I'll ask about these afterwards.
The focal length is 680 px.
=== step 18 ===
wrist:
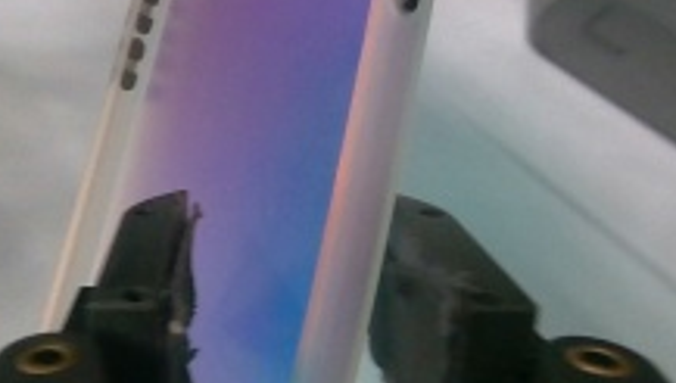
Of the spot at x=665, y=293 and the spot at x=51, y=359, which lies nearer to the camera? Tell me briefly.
The spot at x=51, y=359 sits closer.
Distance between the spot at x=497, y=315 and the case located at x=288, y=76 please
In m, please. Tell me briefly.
Just about 0.057 meters.
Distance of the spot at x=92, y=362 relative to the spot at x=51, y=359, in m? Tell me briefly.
Around 0.005 meters, point to point.
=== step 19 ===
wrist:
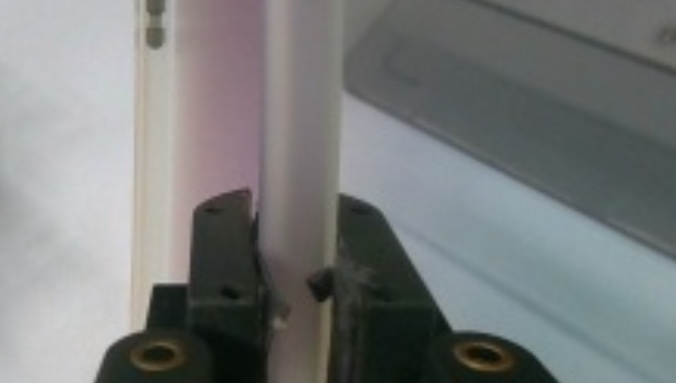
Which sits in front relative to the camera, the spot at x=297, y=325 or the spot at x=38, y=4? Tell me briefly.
It looks like the spot at x=297, y=325 is nearer.
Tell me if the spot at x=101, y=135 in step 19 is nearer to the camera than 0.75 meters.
yes
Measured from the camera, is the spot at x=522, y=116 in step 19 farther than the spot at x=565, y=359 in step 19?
yes
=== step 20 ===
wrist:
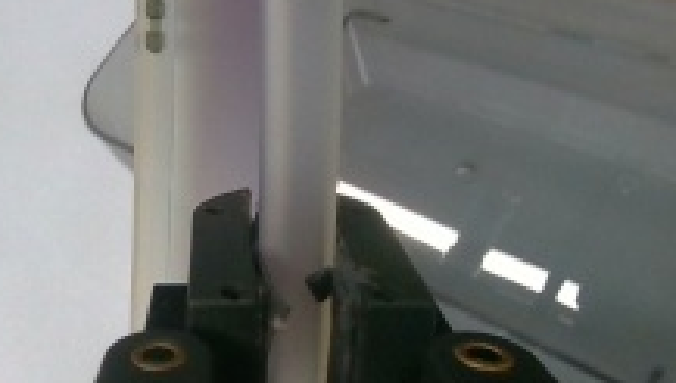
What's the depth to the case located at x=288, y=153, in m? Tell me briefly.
Roughly 0.084 meters from the viewpoint.
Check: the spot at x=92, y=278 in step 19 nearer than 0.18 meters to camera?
no
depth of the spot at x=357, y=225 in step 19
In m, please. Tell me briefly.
About 0.097 meters from the camera.
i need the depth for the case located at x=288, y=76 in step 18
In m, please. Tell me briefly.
0.116 meters, roughly.
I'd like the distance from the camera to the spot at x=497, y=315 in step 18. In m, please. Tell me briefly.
The camera is 0.078 meters from the spot at x=497, y=315 in step 18.
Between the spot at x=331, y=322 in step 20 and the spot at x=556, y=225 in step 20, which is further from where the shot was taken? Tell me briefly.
The spot at x=556, y=225 in step 20 sits farther back.
